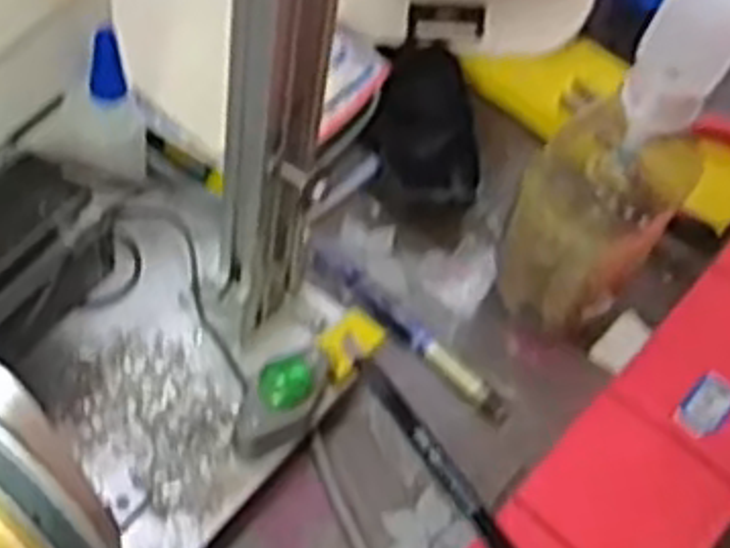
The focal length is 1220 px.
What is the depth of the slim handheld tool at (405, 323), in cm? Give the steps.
Edge pixels: (313, 246), (500, 415)
Physical size across the line of sight ≈ 12.9 cm
Size in pixels = √((500 - 313)² + (415 - 246)²) = 252 px
Depth = focal length × physical size / size in pixels = 1220 × 12.9 / 252 = 62.5 cm
